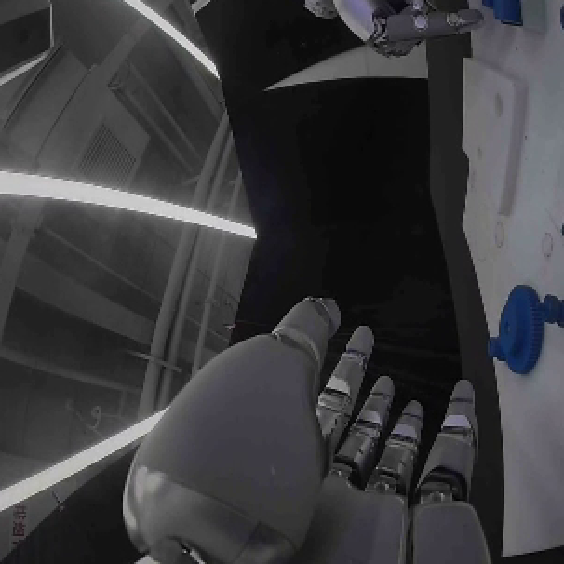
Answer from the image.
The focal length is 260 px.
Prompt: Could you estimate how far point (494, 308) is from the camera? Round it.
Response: 21 cm

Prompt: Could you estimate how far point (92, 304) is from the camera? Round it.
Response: 174 cm

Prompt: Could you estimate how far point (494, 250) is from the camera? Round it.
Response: 22 cm

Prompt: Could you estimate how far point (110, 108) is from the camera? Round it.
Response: 197 cm

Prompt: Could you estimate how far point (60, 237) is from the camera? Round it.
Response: 159 cm

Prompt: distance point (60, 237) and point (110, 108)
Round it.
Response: 116 cm

